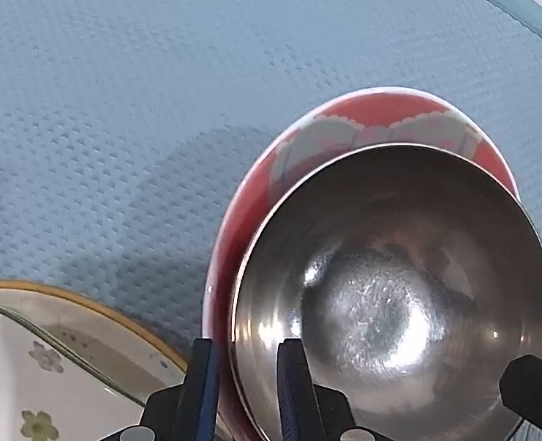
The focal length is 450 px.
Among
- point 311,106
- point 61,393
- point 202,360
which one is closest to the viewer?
point 202,360

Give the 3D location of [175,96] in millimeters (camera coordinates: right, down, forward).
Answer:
(-41, -54, 187)

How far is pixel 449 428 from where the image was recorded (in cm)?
13.1

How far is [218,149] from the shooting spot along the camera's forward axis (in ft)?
0.613

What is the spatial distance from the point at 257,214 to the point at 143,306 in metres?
0.073

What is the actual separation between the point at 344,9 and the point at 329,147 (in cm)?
11.7

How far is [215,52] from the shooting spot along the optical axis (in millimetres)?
193

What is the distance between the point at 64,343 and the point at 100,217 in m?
0.062

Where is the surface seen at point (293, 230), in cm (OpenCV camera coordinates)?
(0.7, 0.3, 13.3)

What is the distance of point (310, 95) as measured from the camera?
7.85 inches

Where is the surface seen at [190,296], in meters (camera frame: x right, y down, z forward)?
(-0.032, 0.030, 0.175)

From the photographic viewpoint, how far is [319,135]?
0.131 m

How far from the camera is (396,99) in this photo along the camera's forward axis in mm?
133

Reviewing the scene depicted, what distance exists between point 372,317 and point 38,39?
0.186m

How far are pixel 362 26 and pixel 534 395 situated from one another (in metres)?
0.183

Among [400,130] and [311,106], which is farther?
[311,106]

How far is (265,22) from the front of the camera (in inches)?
7.91

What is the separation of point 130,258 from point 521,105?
0.735ft

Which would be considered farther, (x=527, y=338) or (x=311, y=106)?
(x=311, y=106)

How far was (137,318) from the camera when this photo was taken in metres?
0.169

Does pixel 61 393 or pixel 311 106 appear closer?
pixel 61 393

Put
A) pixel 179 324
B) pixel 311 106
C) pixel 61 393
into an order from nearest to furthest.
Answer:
pixel 61 393 → pixel 179 324 → pixel 311 106

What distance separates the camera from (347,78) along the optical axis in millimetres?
205
